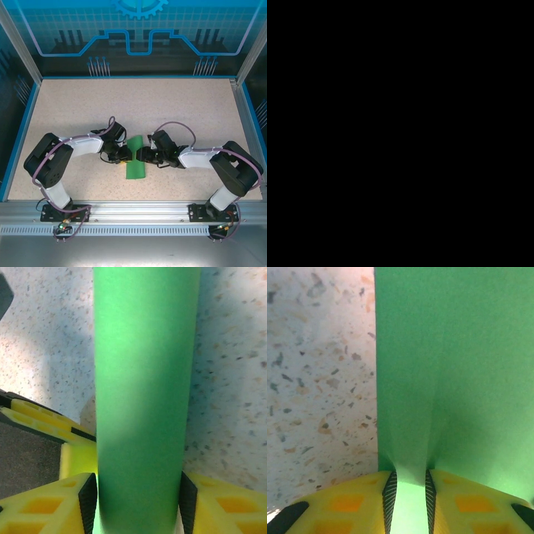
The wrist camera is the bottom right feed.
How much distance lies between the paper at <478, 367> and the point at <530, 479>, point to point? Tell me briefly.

Roughly 7.3 centimeters in a straight line.

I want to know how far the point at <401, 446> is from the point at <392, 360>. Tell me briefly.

Somewhere around 3.4 centimeters.

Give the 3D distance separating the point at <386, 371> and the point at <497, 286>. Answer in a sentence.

They're about 4.1 centimeters apart.

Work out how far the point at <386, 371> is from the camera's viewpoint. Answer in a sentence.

The depth is 6.8 centimeters.

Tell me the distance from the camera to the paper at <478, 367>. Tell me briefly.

Around 7.4 centimeters.

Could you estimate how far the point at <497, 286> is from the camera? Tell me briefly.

Somewhere near 6.2 centimeters.

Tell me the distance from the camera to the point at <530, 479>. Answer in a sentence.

That's 10.8 centimeters.

